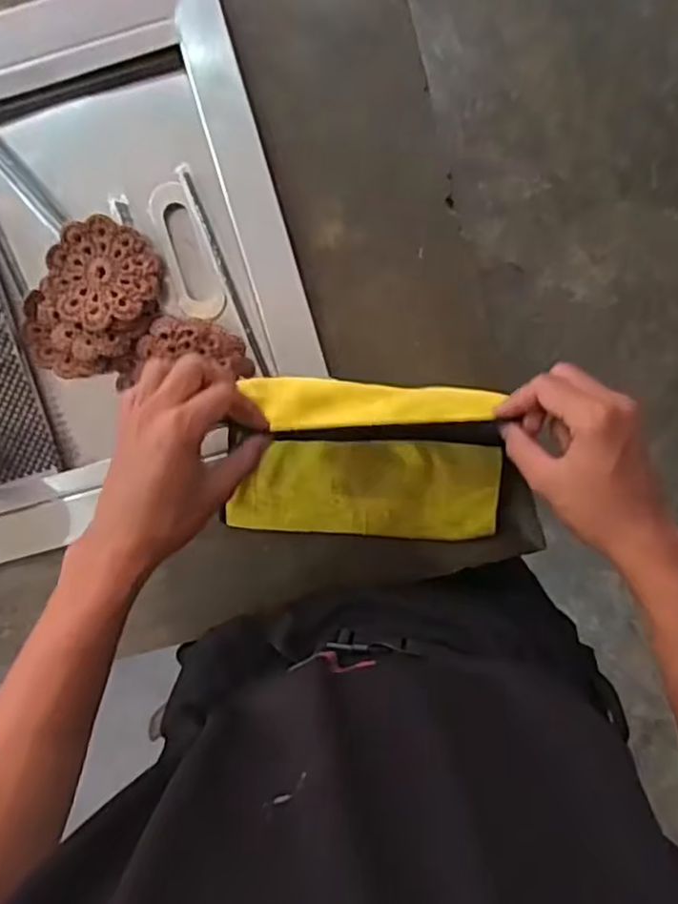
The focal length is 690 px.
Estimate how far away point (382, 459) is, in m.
0.520
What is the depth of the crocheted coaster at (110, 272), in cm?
57.5
